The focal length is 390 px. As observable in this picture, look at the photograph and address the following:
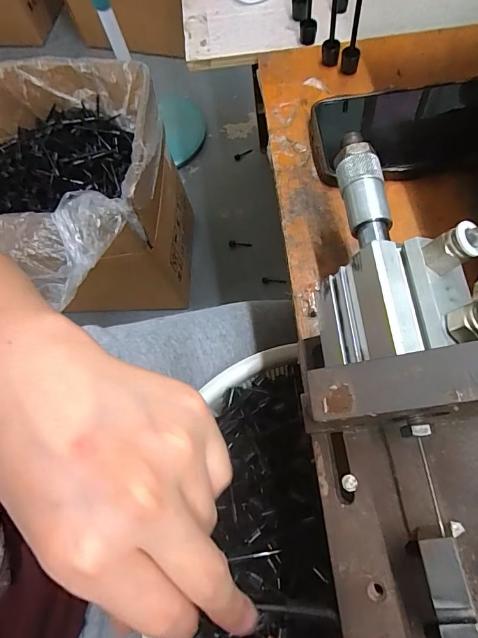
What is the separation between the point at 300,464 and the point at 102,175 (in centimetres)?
69.7

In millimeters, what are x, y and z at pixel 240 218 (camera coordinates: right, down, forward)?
(12, -288, 1122)

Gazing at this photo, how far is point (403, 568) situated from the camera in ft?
0.58

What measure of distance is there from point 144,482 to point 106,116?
2.851ft

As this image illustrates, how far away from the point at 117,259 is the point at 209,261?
1.203 ft

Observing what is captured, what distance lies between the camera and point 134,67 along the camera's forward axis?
2.368 feet

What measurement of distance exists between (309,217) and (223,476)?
0.617 feet

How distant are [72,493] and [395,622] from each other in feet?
0.50

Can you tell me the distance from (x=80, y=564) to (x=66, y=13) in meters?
1.79

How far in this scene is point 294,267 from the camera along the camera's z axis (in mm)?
268

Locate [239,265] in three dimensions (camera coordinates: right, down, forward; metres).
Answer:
(0.008, -0.147, 1.070)

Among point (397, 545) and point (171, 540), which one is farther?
point (397, 545)

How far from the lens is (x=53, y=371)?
0.15 metres

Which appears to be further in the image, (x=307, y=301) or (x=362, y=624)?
(x=307, y=301)

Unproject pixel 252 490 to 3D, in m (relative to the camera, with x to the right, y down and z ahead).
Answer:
(0.014, 0.155, 0.360)

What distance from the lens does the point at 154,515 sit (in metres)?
0.12

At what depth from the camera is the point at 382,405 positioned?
5.34 inches

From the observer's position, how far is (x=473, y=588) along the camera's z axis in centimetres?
16.3

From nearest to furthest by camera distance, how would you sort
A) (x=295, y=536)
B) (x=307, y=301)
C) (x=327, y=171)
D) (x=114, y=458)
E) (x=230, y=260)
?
(x=114, y=458) → (x=307, y=301) → (x=327, y=171) → (x=295, y=536) → (x=230, y=260)

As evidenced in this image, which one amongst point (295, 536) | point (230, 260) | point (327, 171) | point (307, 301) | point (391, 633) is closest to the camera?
point (391, 633)

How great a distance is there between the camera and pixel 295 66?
334 millimetres

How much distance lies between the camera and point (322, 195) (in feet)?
0.93

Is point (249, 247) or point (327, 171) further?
point (249, 247)
